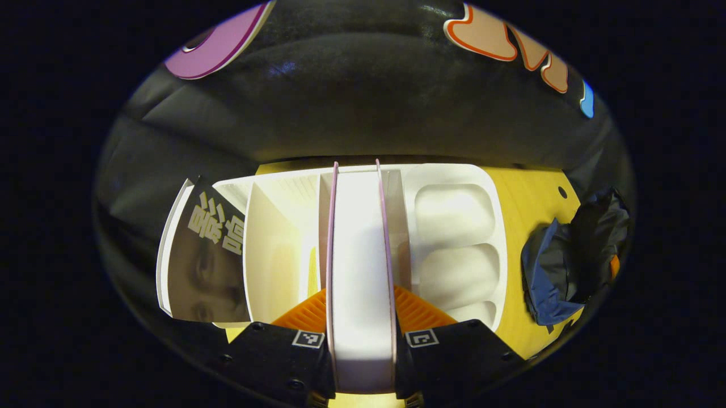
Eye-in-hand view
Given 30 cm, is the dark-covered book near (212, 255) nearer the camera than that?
yes

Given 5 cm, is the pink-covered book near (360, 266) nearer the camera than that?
no

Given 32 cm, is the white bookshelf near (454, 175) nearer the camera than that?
yes

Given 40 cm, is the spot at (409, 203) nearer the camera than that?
yes

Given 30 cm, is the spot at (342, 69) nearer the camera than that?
yes

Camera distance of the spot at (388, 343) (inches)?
I'd estimate 2.6 in.

